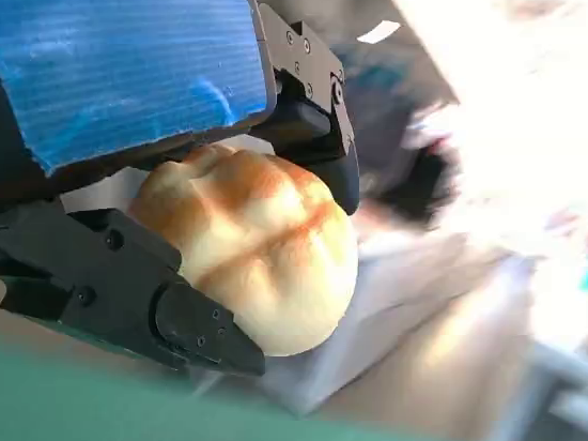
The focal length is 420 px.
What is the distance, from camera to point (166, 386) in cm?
40.6

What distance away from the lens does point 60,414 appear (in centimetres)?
32.7

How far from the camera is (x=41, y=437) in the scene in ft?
0.987

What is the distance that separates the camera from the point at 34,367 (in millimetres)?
365
